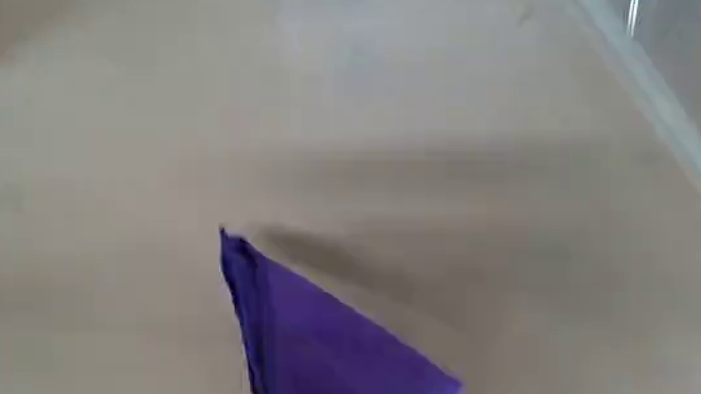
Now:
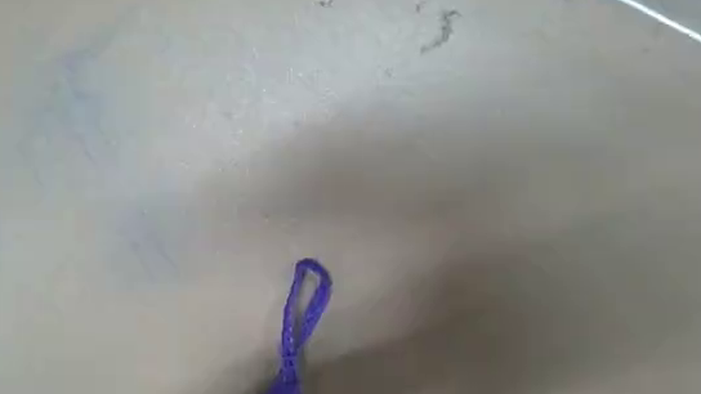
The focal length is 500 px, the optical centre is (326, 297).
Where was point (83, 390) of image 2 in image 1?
[292, 124]
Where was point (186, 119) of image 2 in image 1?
[402, 14]
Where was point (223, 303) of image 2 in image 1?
[379, 105]
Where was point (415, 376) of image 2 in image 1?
[447, 171]
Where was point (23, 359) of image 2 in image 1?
[270, 98]
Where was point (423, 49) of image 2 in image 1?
[511, 26]
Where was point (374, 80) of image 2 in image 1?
[486, 31]
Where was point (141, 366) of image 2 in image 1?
[327, 121]
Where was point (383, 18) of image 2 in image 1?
[501, 7]
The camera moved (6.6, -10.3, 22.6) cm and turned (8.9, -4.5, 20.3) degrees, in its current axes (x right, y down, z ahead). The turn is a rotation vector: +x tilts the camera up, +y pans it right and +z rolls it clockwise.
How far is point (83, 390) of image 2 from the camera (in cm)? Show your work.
Same point in image 1: (292, 124)
Lens distortion: small
With the camera's turn undone = (292, 124) rotated by (-8.9, 4.5, -20.3) degrees = (289, 221)
Disparity in x = 289 − 83 = 206 px
Pixels from centre = 289 − 326 = -37 px
Depth = (focal length × move right − pixels from centre × move ahead) / disparity = (500 × 6.6 − (-37) × 22.6) / 206 = (3300 − (-836.2)) / 206 = 4136.2 / 206 = 20.1 cm
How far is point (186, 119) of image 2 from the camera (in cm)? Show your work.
Same point in image 1: (402, 14)
Lens distortion: small
With the camera's turn undone = (402, 14) rotated by (-8.9, 4.5, -20.3) degrees = (351, 92)
Disparity in x = 351 − 186 = 165 px
Pixels from centre = 351 − 326 = 25 px
Depth = (focal length × move right − pixels from centre × move ahead) / disparity = (500 × 6.6 − 25 × 22.6) / 165 = (3300 − 565) / 165 = 2735 / 165 = 16.6 cm
